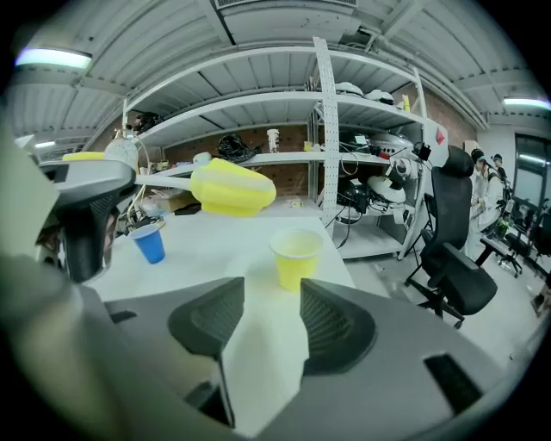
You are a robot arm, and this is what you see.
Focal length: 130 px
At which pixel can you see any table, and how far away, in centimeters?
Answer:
(215, 241), 33 cm
